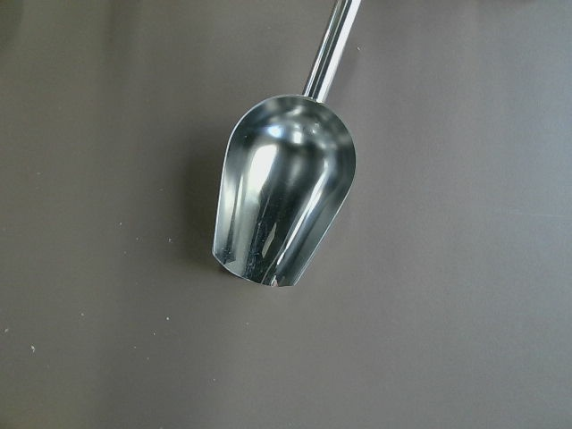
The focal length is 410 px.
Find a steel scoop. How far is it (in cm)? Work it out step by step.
Location: (289, 169)
Edge pixels: (234, 129), (354, 149)
Size in the image = sqrt((354 - 234)^2 + (149 - 129)^2) = 122 px
True size: about 8.9 cm
Distance = focal length * true size / size in the image = 410 * 8.9 / 122 = 29.9 cm
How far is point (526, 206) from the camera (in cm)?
33.5
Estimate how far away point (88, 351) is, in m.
0.335
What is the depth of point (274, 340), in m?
0.332
